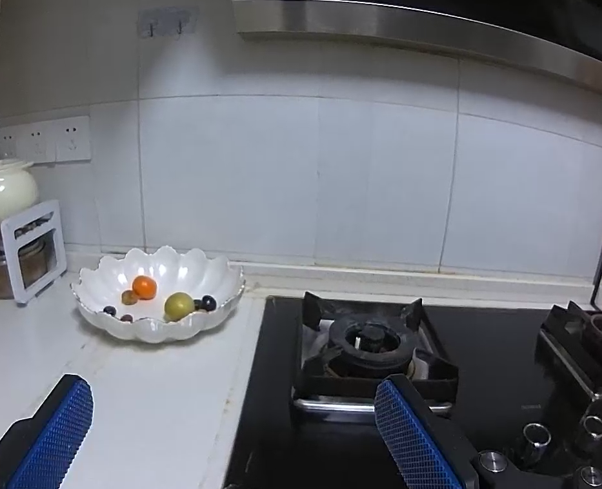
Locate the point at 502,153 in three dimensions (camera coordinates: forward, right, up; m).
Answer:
(0.688, 0.395, 0.176)

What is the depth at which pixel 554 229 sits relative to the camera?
73.3 cm

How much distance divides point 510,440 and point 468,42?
1.837 feet

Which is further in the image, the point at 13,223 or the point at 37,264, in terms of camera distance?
the point at 37,264

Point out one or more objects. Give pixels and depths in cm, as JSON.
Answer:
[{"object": "black gas hob", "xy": [453, 388], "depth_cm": 43.2}]

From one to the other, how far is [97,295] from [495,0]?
31.86 inches

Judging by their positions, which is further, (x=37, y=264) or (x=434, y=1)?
(x=37, y=264)

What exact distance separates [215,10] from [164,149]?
0.28 meters

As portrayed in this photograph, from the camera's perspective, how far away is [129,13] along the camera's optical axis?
0.61 m

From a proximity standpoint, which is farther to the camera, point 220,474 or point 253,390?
point 253,390

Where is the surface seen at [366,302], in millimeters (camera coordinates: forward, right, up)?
(599, 101, -87)

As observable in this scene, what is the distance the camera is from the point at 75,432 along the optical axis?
0.298 ft

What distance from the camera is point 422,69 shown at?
64.3 centimetres

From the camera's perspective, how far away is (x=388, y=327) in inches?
21.36

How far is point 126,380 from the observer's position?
1.493 feet

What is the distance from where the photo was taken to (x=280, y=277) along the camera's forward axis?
0.76 metres

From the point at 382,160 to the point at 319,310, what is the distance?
0.30 metres

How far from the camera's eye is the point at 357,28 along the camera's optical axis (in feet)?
1.76
